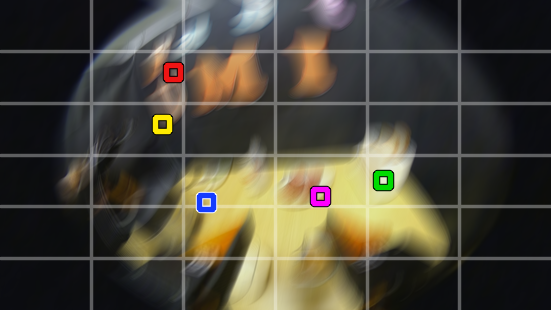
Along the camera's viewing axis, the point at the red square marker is 60.1 cm out.
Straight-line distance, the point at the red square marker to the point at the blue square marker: 82.0 cm.
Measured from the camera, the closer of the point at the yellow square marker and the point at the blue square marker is the point at the blue square marker.
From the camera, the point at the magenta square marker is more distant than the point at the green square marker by 11.9 cm.
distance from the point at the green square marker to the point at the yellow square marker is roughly 123.0 cm
